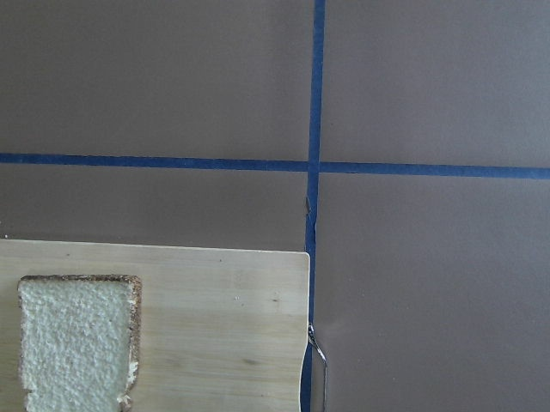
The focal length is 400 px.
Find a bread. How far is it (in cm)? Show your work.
Pixel: (81, 319)
Opposite edges: (21, 343), (138, 343)
Size in the image = 138 - 21 = 117 px
Actual size: about 11.1 cm
Depth = focal length * actual size / size in the image = 400 * 11.1 / 117 = 37.9 cm
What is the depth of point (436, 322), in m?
0.363
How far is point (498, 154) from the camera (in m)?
0.368
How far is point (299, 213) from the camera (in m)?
0.375
